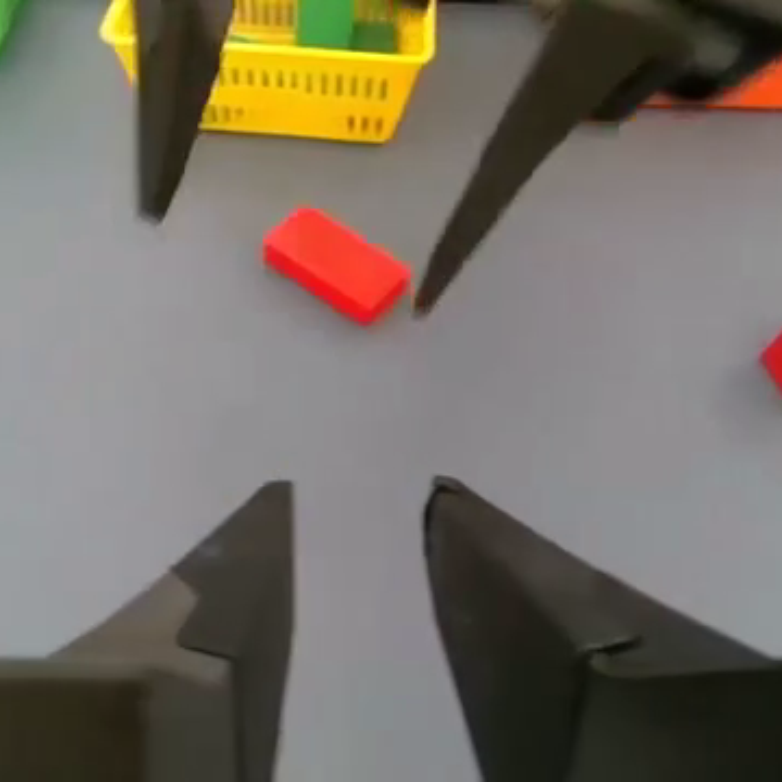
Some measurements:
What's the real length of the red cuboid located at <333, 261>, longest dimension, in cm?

approx. 6.4 cm

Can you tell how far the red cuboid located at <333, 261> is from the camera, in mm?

approx. 305 mm

